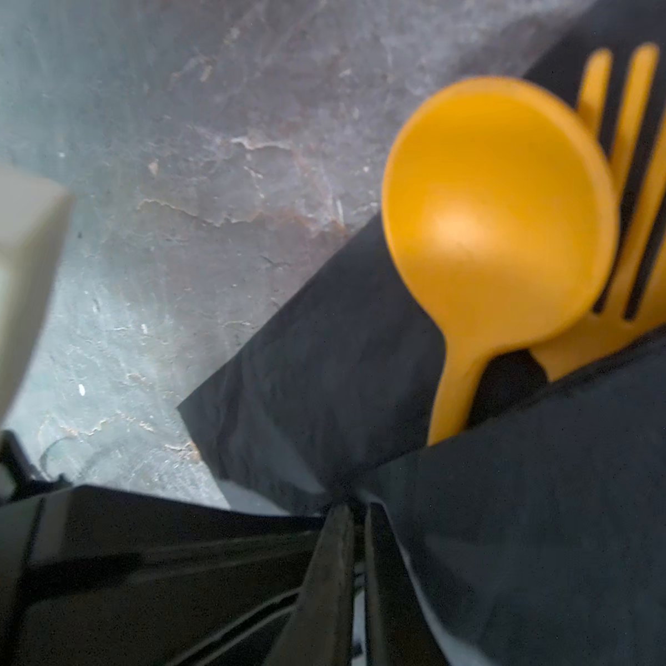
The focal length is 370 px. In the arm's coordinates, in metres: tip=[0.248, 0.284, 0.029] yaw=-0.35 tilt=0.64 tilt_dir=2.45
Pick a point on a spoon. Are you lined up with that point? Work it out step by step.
Spoon: pixel (499, 212)
Spot straight below the gripper: (388, 491)
Error right in the picture ≈ 0.028 m
Error up in the picture ≈ 0.073 m
Picture right, in the arm's axes = (cos(yaw), sin(yaw)) = (cos(-0.35), sin(-0.35)) = (0.939, -0.343)
Picture up, in the arm's axes = (-sin(yaw), cos(yaw)) = (0.343, 0.939)
Move = error right * picture right + error up * picture up = 0.028 * (0.939, -0.343) + 0.073 * (0.343, 0.939) = (0.051, 0.059) m
Target = tip + move = (0.248, 0.284) + (0.051, 0.059) = (0.299, 0.343) m
Distance to move = sqrt(0.051^2 + 0.059^2) = 0.078 m
Lined up (within 0.02 m)? 0.078 >= 0.02, so no
